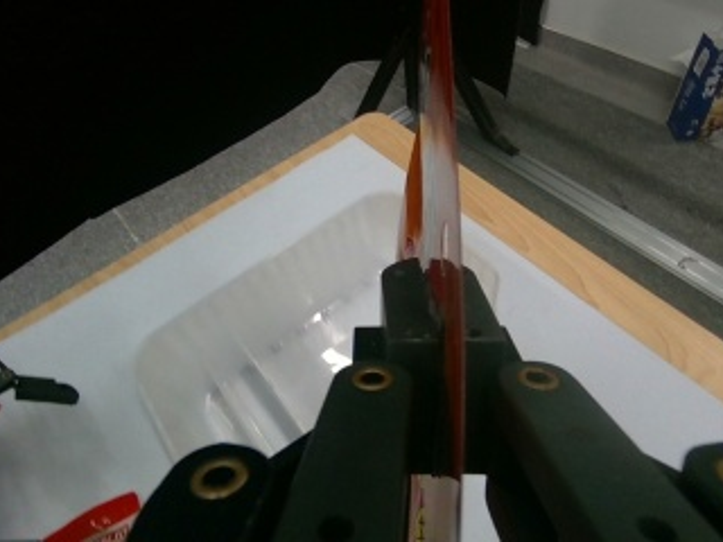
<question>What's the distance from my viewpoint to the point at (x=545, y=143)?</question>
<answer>151.3 centimetres</answer>
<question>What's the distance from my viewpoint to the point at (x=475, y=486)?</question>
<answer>34.0 centimetres</answer>
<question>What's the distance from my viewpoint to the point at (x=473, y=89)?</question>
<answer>146.4 centimetres</answer>
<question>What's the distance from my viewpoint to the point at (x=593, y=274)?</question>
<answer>45.4 centimetres</answer>
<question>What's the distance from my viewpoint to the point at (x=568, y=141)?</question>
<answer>150.4 centimetres</answer>
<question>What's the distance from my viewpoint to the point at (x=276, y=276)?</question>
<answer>38.3 centimetres</answer>
